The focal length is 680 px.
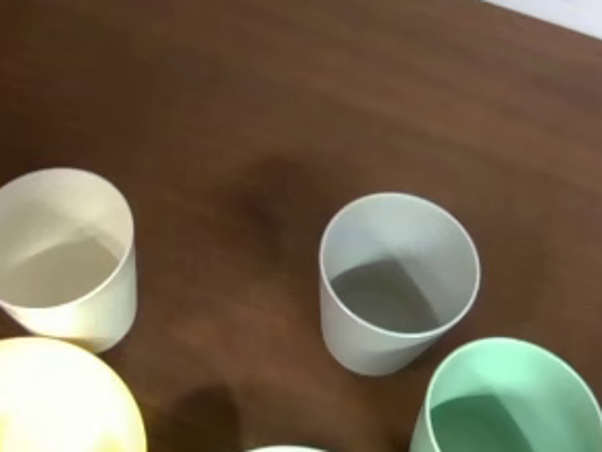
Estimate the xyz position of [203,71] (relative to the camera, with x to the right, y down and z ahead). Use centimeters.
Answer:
(-7.1, -11.0, 49.9)

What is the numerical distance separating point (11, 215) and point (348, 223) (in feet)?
0.551

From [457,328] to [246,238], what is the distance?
139mm

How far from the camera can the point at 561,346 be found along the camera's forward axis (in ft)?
1.299

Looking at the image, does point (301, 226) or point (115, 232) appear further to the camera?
point (301, 226)

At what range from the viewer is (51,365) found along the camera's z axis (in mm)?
332

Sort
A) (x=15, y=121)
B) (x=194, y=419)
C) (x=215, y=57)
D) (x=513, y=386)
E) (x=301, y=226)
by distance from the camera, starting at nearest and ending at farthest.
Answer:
(x=513, y=386) → (x=194, y=419) → (x=301, y=226) → (x=15, y=121) → (x=215, y=57)

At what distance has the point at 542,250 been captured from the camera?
0.432 m

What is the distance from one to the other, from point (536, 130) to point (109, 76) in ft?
1.005

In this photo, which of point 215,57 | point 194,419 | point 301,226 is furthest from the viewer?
point 215,57

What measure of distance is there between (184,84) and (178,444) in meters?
0.259

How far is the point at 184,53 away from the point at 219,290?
0.654 feet

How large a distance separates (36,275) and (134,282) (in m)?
0.056

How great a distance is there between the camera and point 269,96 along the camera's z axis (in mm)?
490

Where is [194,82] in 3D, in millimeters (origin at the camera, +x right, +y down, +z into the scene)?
(-76, -102, 493)

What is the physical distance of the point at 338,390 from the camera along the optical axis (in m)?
0.373

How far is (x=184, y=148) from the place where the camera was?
45.9 centimetres

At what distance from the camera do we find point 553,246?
1.427ft

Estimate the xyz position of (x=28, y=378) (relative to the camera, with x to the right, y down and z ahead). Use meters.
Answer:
(-0.140, 0.078, 0.338)

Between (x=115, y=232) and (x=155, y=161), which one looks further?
(x=155, y=161)

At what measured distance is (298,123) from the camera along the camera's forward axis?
0.478m

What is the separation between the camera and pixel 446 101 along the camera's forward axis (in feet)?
1.635

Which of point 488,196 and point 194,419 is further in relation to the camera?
point 488,196
